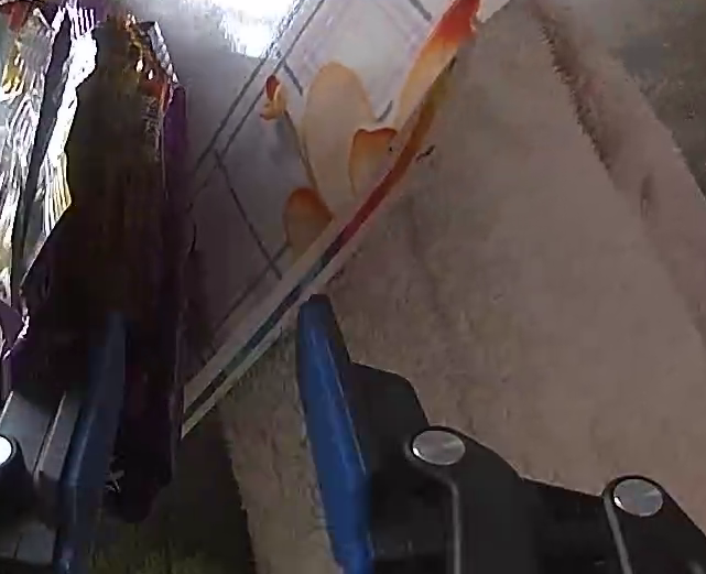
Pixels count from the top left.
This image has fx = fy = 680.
### I need to know if point 188,55 is closer than 30 cm to the camera. Answer yes or no.
Yes.

### Point 230,170 and point 466,340: which one is nearer to the camera?
Point 230,170.

### Is point 365,387 nearer to the camera than point 364,306, or the other way round?
Point 365,387.

### How far apart are point 230,170 and point 284,191 in real space, point to point? Roughly is fine.
2 cm.

### Estimate the camera's range to point 256,180. Roughly is fine.
14 cm.

### Tell me the distance from the viewpoint to point 284,191. Roughly is fine.
13 cm.

